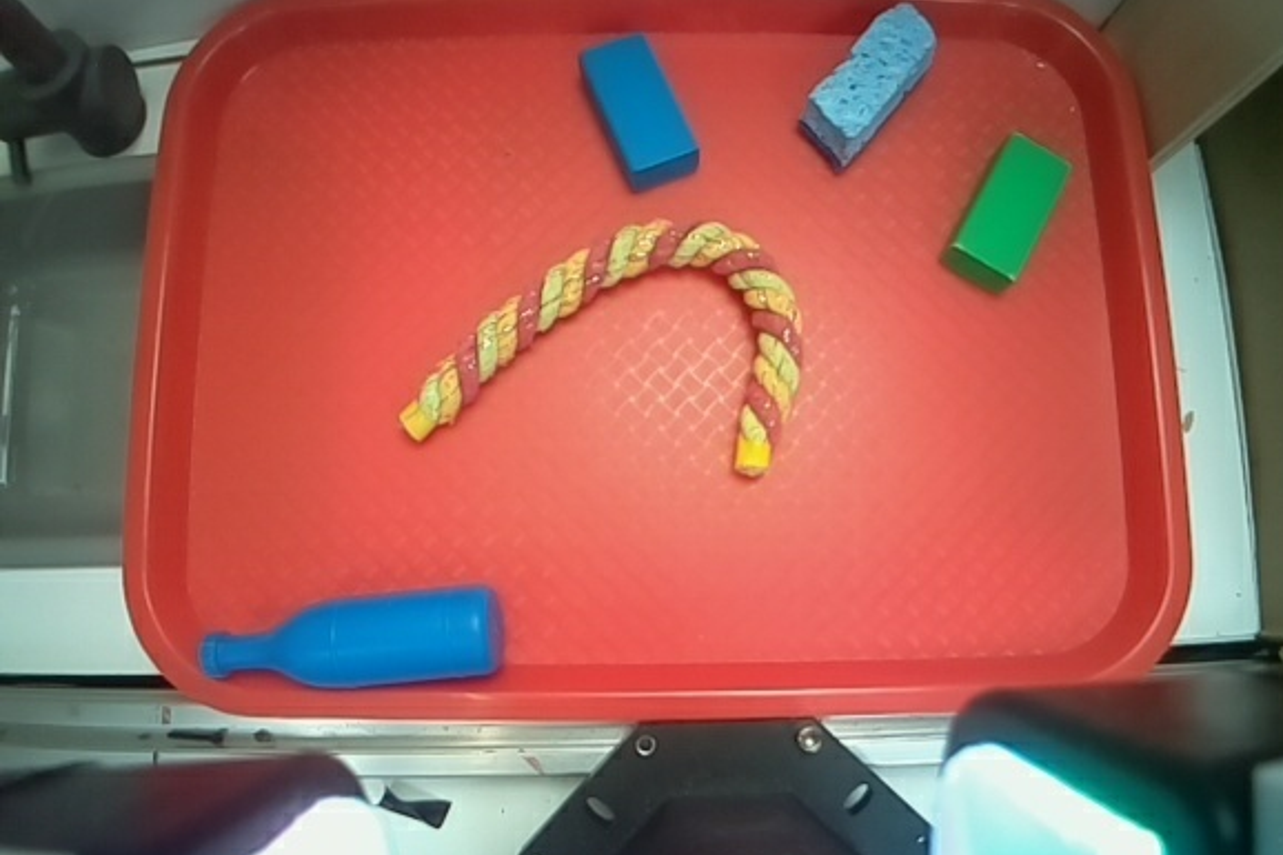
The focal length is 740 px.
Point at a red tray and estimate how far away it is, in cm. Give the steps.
Position in the image: (664, 685)
Endpoints: (140, 347), (1170, 347)
Apparent span = 1170 - 140 = 1030 px
True span ≈ 41.1 cm
Distance from the camera = focal length × true span / apparent span = 740 × 41.1 / 1030 = 29.5 cm
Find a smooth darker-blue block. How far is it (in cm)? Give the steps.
Position in the image: (638, 109)
Endpoints: (605, 126), (673, 95)
Apparent span = √((673 - 605)² + (126 - 95)²) = 75 px
True span ≈ 3.1 cm
Distance from the camera = focal length × true span / apparent span = 740 × 3.1 / 75 = 30.6 cm
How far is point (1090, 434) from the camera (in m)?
0.29
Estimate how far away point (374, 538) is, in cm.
28.6
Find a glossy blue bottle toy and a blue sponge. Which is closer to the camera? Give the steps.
Glossy blue bottle toy: pixel (367, 640), depth ≈ 25.4 cm
Blue sponge: pixel (871, 83), depth ≈ 28.8 cm
Compare the depths: 25.4 < 28.8
Answer: glossy blue bottle toy
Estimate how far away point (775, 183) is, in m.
0.30
